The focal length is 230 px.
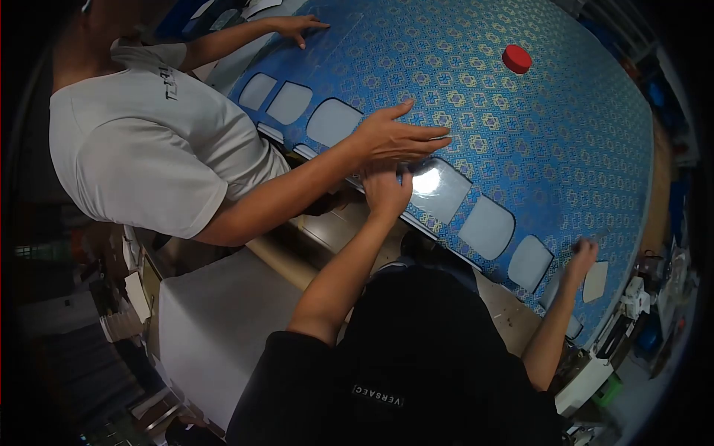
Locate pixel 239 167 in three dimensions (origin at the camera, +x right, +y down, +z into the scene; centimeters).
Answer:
(-25.7, -11.4, 44.1)

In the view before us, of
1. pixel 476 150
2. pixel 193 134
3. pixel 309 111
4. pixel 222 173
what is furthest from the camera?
pixel 309 111

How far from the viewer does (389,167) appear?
0.476 m

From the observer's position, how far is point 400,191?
46.6 centimetres

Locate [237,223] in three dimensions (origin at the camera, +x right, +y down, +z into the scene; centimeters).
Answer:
(-18.2, 0.6, 31.3)

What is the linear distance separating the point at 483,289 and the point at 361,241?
1.264 meters

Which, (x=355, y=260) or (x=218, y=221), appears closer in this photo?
(x=218, y=221)

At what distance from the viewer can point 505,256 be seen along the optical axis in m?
0.458

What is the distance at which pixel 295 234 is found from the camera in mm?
1521

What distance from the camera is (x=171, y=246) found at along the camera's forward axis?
140.0 centimetres

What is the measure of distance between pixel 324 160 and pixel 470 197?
13.32 inches

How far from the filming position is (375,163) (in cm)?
48.6

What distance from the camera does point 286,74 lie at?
0.561m

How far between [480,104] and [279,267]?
1.401m

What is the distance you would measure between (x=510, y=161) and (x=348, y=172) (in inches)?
15.51

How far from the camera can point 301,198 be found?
0.361 metres

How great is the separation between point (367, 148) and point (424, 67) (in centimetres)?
33.3

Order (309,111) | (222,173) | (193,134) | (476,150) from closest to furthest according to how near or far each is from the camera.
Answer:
(193,134)
(222,173)
(476,150)
(309,111)

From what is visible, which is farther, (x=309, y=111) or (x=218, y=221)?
(x=309, y=111)

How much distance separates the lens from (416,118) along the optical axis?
0.493m

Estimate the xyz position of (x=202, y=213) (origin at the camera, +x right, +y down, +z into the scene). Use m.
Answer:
(-0.220, -0.009, 0.271)

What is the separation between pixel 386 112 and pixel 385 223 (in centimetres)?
21.7

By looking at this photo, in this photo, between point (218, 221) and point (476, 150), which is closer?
point (218, 221)
